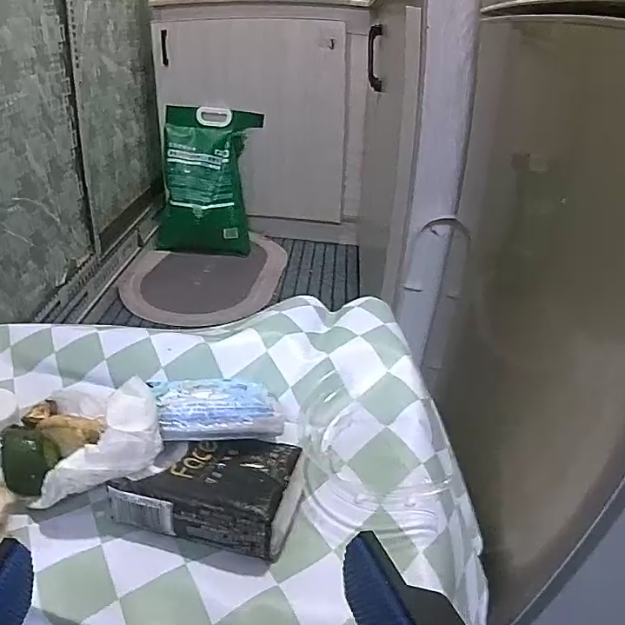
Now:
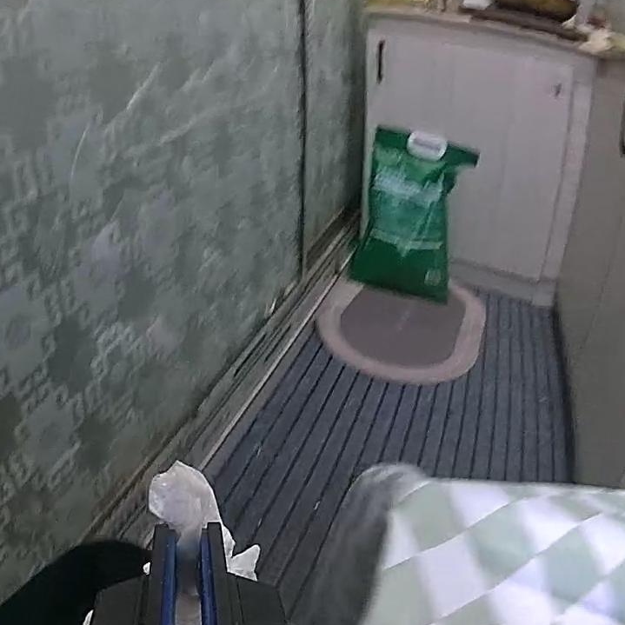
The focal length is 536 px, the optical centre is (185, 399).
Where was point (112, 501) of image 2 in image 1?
out of view
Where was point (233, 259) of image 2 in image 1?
[7, 239]
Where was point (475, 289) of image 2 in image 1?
[280, 239]
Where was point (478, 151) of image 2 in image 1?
[262, 113]
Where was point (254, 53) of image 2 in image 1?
[8, 66]
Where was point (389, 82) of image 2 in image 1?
[174, 65]
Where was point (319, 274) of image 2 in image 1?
[119, 246]
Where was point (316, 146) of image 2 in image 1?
[102, 134]
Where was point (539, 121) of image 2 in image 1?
[317, 75]
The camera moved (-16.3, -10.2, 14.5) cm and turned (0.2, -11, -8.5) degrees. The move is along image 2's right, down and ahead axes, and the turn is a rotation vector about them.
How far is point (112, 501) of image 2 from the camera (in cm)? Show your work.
Same point in image 1: out of view, so can't triangulate
Depth ≈ 63.8 cm
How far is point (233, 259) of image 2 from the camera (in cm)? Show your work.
Same point in image 1: (7, 239)
Lens distortion: too large to triangulate
Depth ≈ 75.7 cm
